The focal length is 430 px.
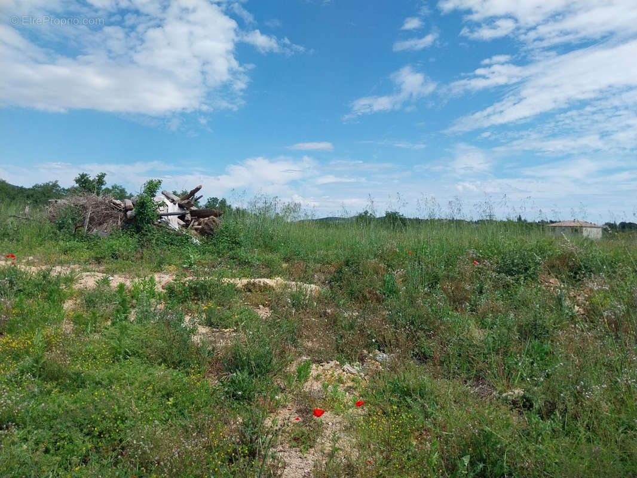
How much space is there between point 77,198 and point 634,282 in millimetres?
11908

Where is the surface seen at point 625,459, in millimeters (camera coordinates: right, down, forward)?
(1915, 1374, 2676)

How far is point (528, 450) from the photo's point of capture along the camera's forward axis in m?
2.75

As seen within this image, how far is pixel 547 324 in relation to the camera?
4656 millimetres

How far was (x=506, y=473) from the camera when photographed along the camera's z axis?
264 cm

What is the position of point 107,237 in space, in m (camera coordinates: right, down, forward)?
(-5.04, -0.04, 10.25)

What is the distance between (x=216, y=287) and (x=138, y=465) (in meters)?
3.71

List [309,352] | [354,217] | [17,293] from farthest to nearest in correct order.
[354,217] > [17,293] > [309,352]

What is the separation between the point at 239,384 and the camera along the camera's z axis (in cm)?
369

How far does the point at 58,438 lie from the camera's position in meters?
2.92

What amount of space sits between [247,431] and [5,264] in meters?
6.44

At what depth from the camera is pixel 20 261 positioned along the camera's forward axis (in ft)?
26.6

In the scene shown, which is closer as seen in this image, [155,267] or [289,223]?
[155,267]

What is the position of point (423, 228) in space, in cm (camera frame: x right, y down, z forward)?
(232, -23, 948)

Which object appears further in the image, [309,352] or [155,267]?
[155,267]

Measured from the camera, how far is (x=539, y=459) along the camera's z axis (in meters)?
2.61

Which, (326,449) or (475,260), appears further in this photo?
(475,260)

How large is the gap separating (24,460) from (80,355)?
1.47 m

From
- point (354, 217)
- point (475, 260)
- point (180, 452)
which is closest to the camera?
point (180, 452)

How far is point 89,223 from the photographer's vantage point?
10.9m

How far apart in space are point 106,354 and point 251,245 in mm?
6428

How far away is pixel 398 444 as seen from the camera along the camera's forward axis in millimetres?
2975

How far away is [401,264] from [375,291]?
50.7 inches
